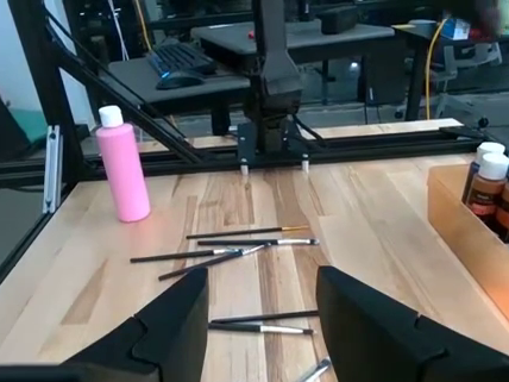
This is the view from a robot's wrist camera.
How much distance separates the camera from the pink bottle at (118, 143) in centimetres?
50.6
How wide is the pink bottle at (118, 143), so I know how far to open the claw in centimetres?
5.0
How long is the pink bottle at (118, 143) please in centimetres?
16.3
